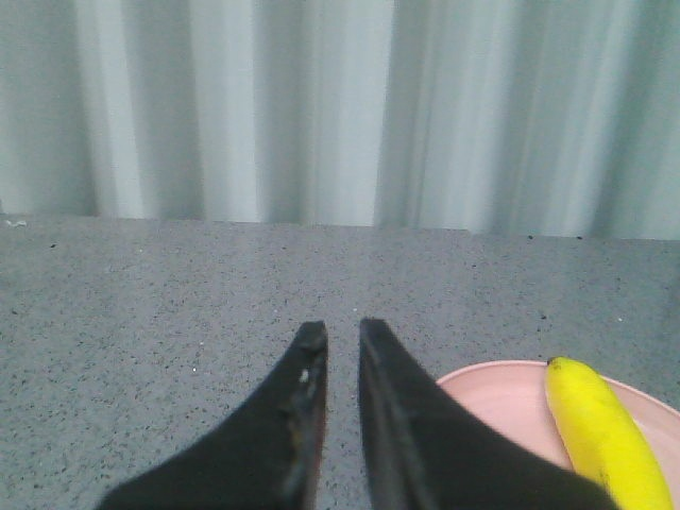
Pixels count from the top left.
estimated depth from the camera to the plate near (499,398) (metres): 0.36
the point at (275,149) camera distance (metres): 0.63
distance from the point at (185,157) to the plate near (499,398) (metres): 0.46
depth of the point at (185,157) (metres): 0.64
